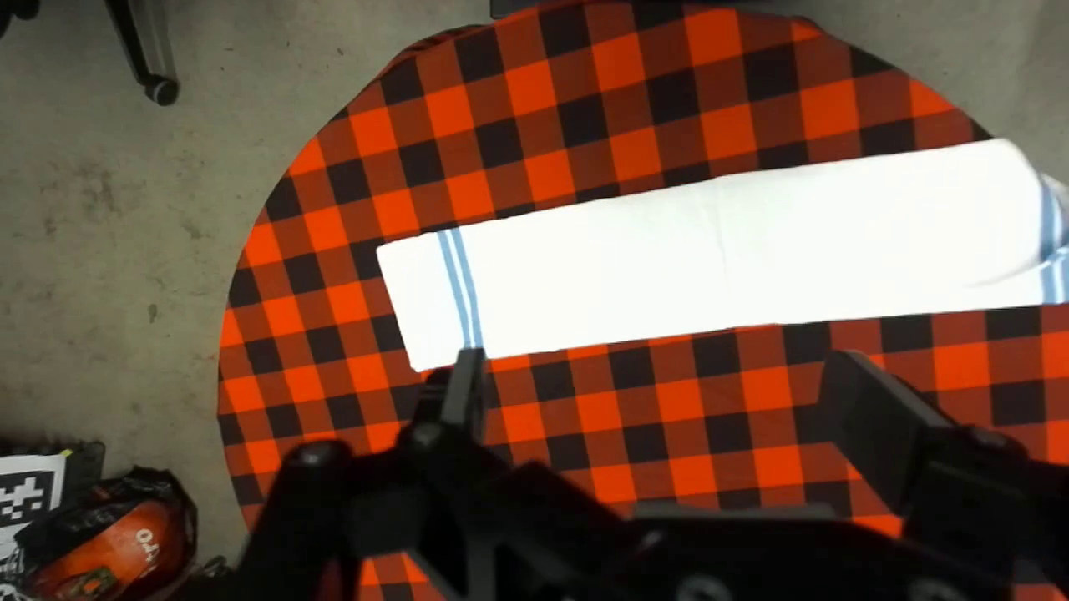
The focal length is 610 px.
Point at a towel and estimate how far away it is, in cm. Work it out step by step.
Location: (914, 232)
Edge pixels: (717, 178), (733, 326)
Size in pixels = √((733 - 717)² + (326 - 178)²) = 149 px
Actual size ≈ 13.7 cm
Distance from the camera = focal length × actual size / size in pixels = 610 × 13.7 / 149 = 56.1 cm
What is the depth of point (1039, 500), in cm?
11.2
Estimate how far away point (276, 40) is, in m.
1.39
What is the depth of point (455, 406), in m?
0.13
